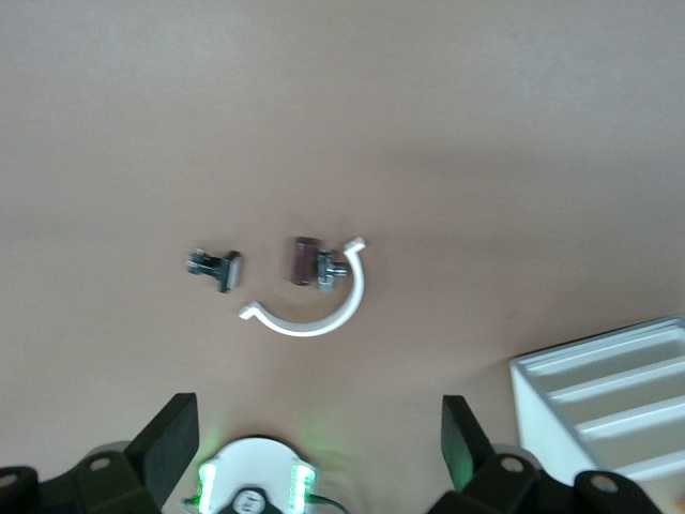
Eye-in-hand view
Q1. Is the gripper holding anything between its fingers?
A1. No, nothing is gripped.

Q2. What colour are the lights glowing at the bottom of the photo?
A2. Green

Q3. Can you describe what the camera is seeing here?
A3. A few small objects lie on a plain, pale surface: a curved strip and two little dark pieces with metallic-looking parts. A ridged, light-coloured container or rack is partly in view at the right. Along the bottom edge are two black gripper fingers and a rounded white device with glowing lights.

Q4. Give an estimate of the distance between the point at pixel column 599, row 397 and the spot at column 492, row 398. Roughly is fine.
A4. ~16 centimetres

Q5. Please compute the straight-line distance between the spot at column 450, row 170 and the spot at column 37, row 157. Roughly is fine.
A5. I'd say 51 centimetres.

